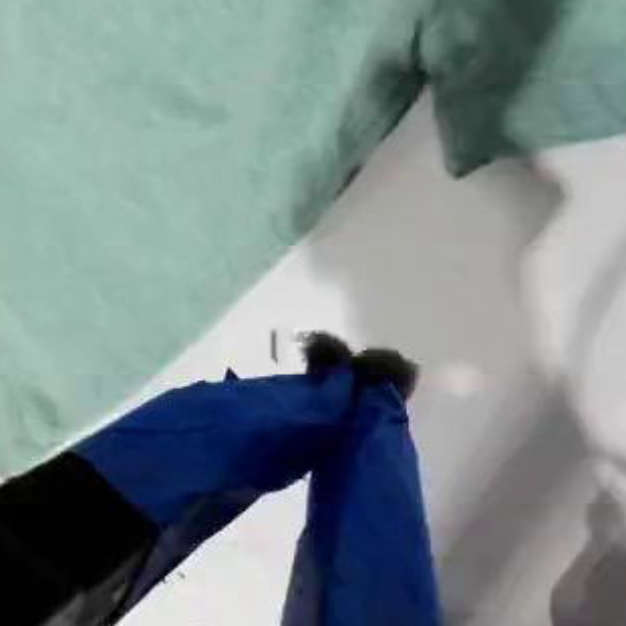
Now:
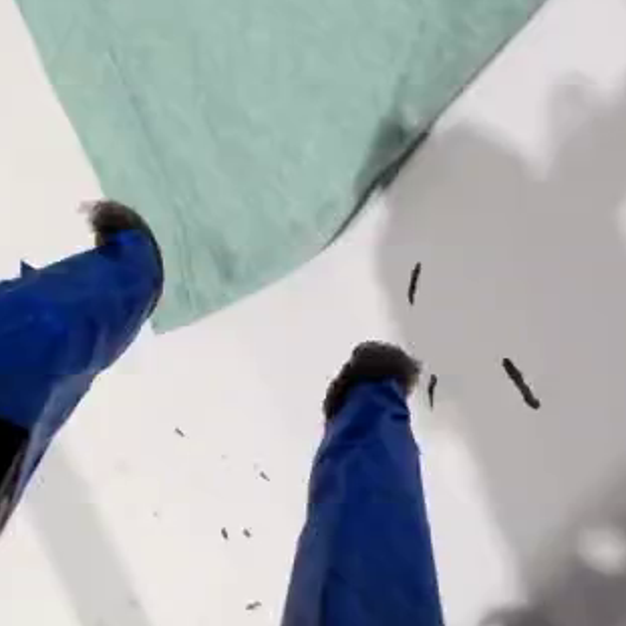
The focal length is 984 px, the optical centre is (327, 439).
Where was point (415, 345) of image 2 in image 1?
[242, 364]
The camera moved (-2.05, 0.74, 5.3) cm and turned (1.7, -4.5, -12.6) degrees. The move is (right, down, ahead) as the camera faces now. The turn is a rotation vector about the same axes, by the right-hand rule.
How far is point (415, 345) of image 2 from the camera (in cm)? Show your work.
Match in image 1: (242, 364)
Lens distortion: small
Corrected for the turn = (242, 364) rotated by (-1.7, 4.5, 12.6) degrees = (334, 385)
Shift in x = 334 − 415 = -81 px
Pixels from centre = 334 − 327 = 7 px
Depth = (focal length × move right − pixels from centre × move ahead) ÷ shift = (984 × (-2.05) − 7 × 5.3) ÷ (-81) = (-2017.2 − 37.1) ÷ (-81) = -2054.3 ÷ (-81) = 25.4 cm
